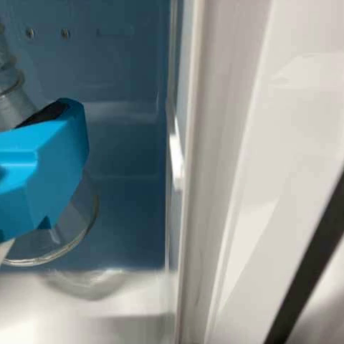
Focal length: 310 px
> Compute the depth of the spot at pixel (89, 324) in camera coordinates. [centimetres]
23.3 centimetres
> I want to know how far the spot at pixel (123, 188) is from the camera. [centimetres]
34.9 centimetres
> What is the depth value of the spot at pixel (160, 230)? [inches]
12.0 inches
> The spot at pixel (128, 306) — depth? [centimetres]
24.4 centimetres
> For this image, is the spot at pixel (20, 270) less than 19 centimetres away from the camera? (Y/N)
N
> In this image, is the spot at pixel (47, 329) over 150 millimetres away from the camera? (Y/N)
Y
